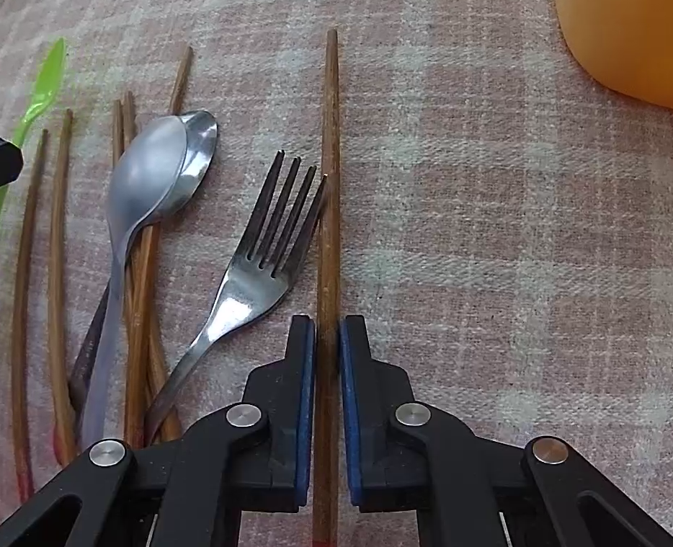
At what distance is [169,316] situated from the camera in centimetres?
15.2

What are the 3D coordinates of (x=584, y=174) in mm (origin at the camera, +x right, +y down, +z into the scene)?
(81, -30, 125)

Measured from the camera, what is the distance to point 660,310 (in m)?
0.112

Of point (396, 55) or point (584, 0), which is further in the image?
point (396, 55)

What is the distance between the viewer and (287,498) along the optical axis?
69 millimetres

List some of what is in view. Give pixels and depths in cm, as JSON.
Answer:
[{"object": "green spoon", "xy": [37, 102], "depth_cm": 16.2}]

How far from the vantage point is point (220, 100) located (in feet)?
0.534

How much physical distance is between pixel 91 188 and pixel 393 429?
164mm

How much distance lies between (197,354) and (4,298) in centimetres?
12.4

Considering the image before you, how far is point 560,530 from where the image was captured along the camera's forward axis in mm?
51

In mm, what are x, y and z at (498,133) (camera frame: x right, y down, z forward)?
(54, -45, 134)

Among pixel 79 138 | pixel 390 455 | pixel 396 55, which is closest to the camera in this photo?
pixel 390 455

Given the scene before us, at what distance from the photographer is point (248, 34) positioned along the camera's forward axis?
16.5 cm

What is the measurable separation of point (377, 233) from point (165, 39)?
0.140m

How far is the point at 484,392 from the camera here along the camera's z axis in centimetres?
12.3

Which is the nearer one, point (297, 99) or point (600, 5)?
point (600, 5)

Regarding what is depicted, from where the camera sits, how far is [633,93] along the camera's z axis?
11.7 cm

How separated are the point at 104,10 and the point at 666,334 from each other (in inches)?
12.02
